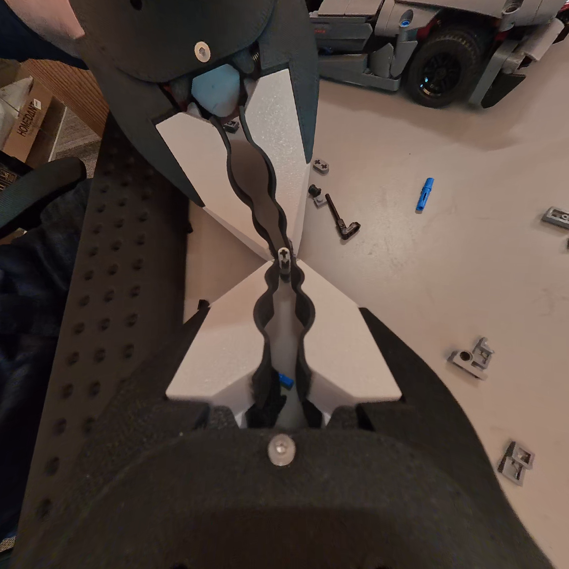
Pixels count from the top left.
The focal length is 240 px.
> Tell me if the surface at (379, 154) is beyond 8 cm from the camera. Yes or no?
yes
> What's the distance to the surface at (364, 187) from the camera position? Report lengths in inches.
around 7 in
